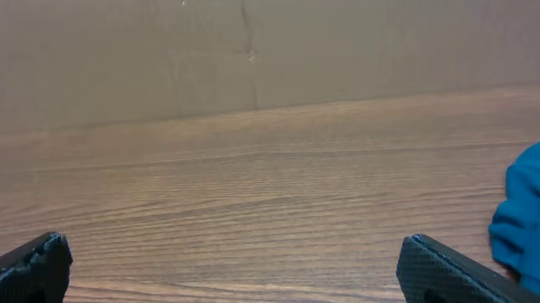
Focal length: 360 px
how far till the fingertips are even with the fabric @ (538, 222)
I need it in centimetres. 16.3
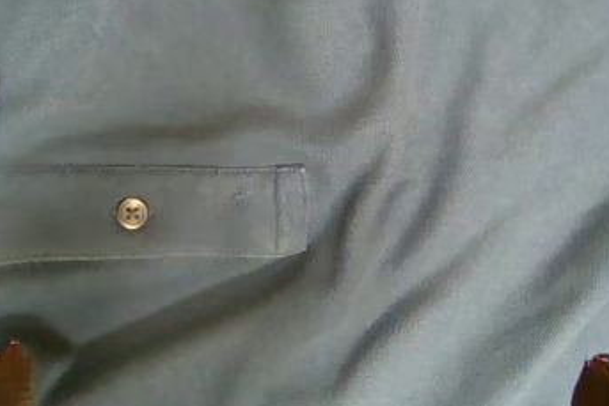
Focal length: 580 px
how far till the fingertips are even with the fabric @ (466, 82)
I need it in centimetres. 16.3
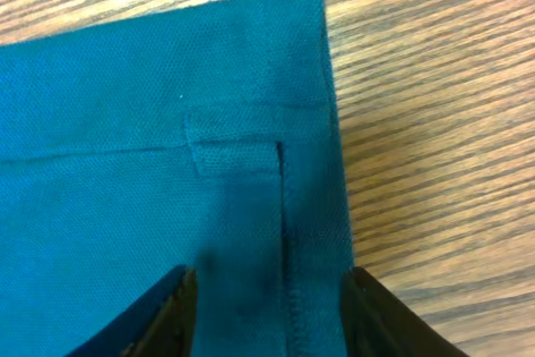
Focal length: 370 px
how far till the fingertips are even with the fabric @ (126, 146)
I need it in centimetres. 2.9
